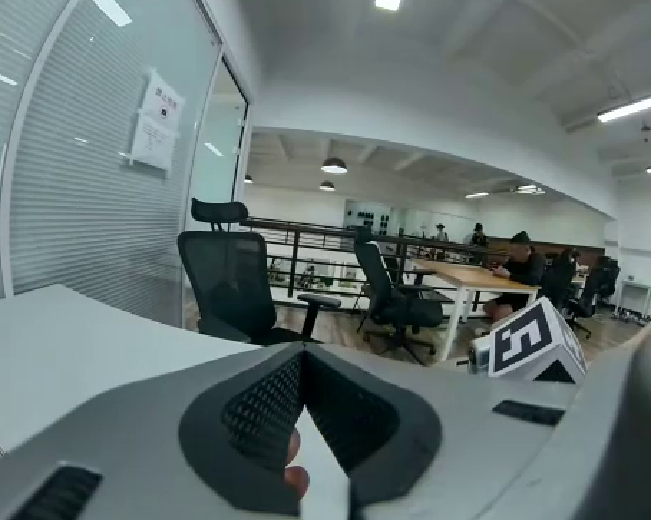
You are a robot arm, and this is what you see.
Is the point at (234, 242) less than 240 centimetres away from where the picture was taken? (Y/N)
Y
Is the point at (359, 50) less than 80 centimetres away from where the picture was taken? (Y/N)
N
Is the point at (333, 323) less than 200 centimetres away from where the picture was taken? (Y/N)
N
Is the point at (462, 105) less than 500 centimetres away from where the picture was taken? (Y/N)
Y
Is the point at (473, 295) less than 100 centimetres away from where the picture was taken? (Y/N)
N
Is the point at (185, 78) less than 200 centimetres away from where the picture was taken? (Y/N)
Y
